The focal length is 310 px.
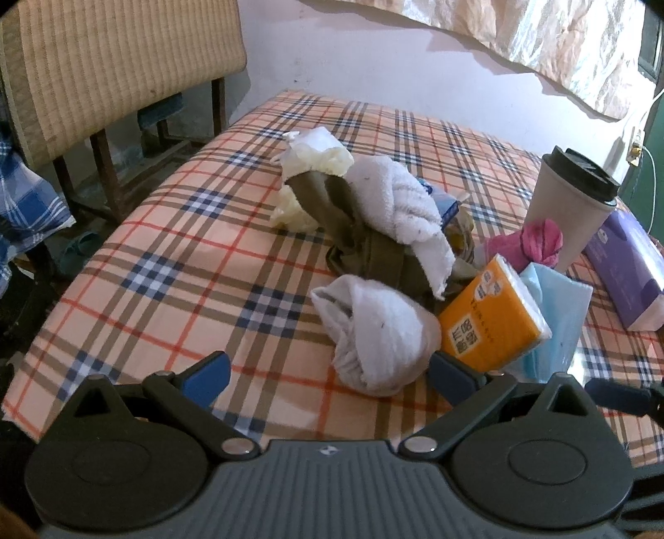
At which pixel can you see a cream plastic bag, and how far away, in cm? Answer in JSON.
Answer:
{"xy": [311, 162], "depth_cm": 26.3}

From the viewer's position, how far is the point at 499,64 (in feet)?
2.42

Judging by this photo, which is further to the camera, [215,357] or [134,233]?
[134,233]

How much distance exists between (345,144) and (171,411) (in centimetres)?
41.2

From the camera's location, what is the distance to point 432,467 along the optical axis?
5.3 centimetres

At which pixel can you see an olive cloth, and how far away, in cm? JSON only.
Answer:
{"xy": [365, 253], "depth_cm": 20.2}

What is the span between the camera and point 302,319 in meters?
0.21

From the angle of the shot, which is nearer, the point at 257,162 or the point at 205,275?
the point at 205,275

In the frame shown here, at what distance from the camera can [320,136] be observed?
11.87 inches

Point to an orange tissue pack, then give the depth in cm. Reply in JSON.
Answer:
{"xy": [494, 315], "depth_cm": 14.8}

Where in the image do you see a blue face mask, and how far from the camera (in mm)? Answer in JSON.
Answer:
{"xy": [560, 315], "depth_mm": 154}

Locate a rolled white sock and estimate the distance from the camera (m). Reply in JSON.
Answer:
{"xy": [374, 332], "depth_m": 0.155}

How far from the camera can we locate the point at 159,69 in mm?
530

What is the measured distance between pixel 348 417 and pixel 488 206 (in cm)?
31.5

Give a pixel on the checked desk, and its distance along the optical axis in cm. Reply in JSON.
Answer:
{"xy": [166, 265], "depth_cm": 21.8}

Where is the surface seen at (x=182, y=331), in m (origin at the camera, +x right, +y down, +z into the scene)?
(-0.097, 0.031, 0.186)

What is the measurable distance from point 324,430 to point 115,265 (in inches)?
7.90

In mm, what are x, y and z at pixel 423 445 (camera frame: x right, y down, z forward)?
(21, 37, 61)

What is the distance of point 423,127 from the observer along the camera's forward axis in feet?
1.67

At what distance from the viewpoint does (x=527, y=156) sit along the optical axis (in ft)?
1.68

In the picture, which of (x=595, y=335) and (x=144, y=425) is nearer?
(x=144, y=425)

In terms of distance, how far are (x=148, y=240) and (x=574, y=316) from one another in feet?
1.06

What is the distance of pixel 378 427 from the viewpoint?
0.16 meters
